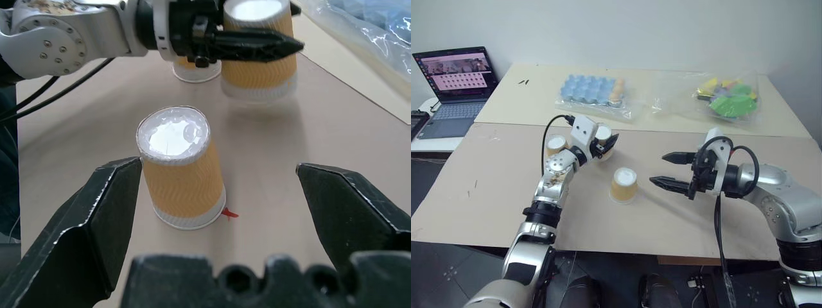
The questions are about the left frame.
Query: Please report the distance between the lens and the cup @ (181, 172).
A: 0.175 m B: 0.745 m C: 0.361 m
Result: A
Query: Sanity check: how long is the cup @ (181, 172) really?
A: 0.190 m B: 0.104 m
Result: B
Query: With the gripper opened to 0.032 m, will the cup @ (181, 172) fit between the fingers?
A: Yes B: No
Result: B
